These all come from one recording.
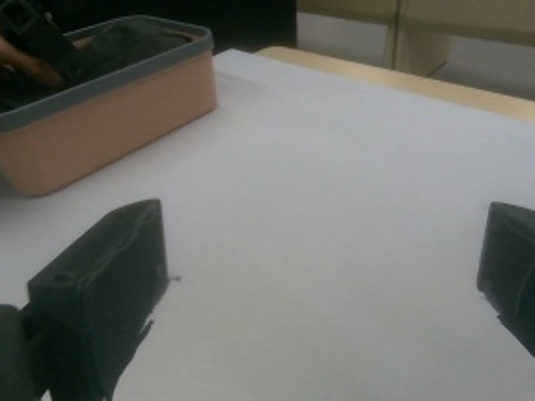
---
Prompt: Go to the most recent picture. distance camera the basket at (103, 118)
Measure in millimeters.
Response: 401 mm

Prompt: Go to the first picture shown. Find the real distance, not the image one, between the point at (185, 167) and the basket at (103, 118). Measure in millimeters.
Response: 91 mm

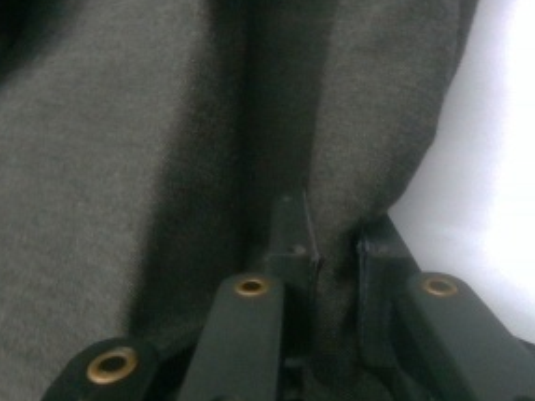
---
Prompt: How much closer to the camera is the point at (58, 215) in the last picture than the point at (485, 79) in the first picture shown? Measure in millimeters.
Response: 1848 mm

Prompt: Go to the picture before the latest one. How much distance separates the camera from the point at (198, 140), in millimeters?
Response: 452 mm

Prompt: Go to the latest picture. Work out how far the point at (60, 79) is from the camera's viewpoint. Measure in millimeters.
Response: 170 mm

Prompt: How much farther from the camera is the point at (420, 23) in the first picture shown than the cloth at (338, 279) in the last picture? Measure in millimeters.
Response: 1523 mm

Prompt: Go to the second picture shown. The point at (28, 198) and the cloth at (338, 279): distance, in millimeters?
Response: 123 mm

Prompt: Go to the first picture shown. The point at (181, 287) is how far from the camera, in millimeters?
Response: 292 mm

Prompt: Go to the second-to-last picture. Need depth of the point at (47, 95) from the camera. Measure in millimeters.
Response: 406 mm

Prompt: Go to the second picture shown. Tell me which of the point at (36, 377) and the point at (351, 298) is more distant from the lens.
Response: the point at (36, 377)

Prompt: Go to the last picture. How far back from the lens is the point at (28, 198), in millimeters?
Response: 154 mm

